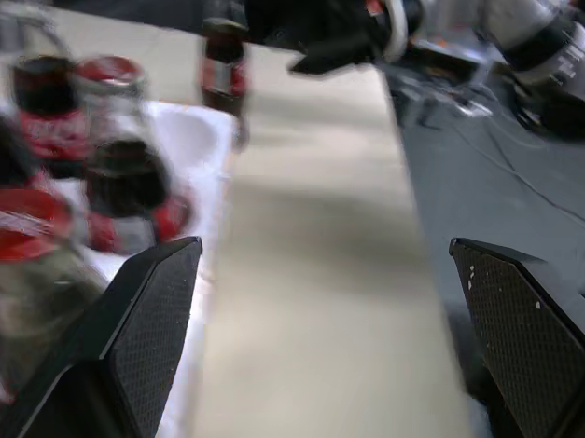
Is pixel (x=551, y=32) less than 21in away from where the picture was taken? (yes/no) Yes
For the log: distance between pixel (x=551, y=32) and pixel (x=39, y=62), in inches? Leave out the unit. 15.1
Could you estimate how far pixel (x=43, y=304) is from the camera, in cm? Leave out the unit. 11.5
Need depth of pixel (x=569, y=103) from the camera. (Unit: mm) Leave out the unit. 327
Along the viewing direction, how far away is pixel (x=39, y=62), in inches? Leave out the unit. 9.0
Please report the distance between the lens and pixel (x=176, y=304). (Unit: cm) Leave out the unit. 8.2
